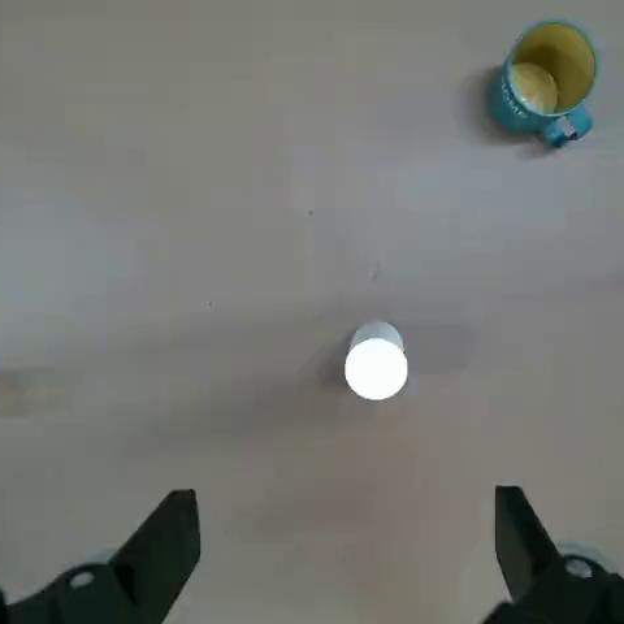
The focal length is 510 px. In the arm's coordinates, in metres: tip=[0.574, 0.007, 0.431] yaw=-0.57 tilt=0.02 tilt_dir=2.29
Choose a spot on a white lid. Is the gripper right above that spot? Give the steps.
White lid: at (375, 363)
Going straight down, the gripper lands at: (377, 333)
Offset right in the image ~ -0.001 m
Offset up in the image ~ -0.023 m
Image right, in the arm's axes = (cos(yaw), sin(yaw)) = (cos(-0.57), sin(-0.57)) = (0.842, -0.540)
Image up, in the arm's axes = (-sin(yaw), cos(yaw)) = (0.540, 0.842)
Move = offset right * image right + offset up * image up = -0.001 * (0.842, -0.540) + (-0.023) * (0.540, 0.842) = (-0.013, -0.019) m
New position = tip + move = (0.574, 0.007) + (-0.013, -0.019) = (0.561, -0.012) m
Distance to move = sqrt((-0.013)**2 + (-0.019)**2) = 0.023 m
Lined up (within 0.02 m)? 0.023 >= 0.02, so no
